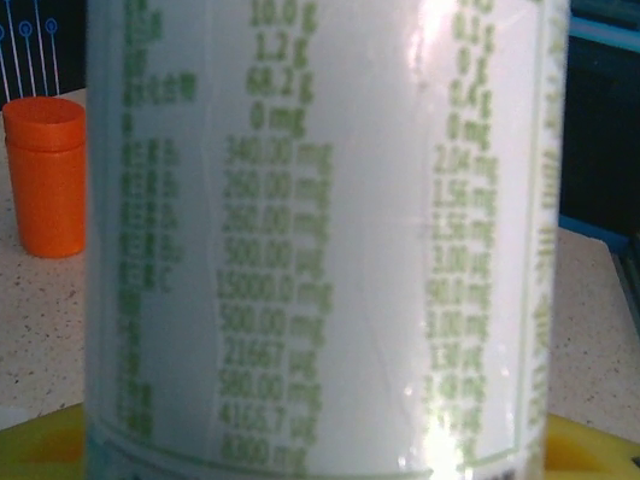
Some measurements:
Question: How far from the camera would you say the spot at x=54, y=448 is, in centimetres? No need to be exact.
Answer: 6cm

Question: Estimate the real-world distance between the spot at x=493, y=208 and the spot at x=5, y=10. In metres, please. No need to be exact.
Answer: 0.62m

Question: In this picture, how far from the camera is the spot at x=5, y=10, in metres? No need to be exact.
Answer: 0.49m

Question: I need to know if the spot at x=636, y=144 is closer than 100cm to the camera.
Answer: yes

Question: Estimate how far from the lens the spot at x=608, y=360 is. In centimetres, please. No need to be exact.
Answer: 39cm

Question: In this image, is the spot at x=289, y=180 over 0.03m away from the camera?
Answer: yes

